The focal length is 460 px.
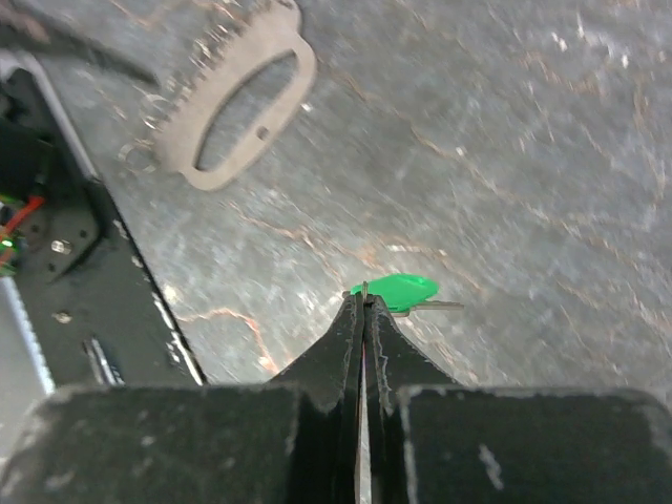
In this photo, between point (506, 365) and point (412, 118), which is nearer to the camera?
point (506, 365)

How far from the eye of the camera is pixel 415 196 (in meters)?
0.252

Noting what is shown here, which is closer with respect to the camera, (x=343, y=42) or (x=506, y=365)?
(x=506, y=365)

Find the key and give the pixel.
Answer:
(395, 289)

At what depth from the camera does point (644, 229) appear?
20.1 centimetres

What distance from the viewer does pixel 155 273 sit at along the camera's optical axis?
0.330m

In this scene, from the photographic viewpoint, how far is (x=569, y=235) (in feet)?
0.704

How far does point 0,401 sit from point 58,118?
0.236 meters

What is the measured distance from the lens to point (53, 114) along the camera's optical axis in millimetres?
401

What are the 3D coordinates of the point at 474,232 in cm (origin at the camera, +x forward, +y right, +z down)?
(23.5, 7.3, -1.0)

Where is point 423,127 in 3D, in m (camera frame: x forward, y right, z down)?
(0.255, 0.050, -0.071)

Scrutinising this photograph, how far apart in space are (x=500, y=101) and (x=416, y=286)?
0.126m

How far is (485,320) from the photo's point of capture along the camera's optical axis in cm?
22.7

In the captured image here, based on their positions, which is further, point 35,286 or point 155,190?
point 35,286

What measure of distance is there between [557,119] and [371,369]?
0.638 feet

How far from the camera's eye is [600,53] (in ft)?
0.716

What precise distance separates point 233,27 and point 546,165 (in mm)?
237

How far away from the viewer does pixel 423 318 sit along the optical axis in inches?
9.52

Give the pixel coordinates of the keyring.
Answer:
(266, 128)
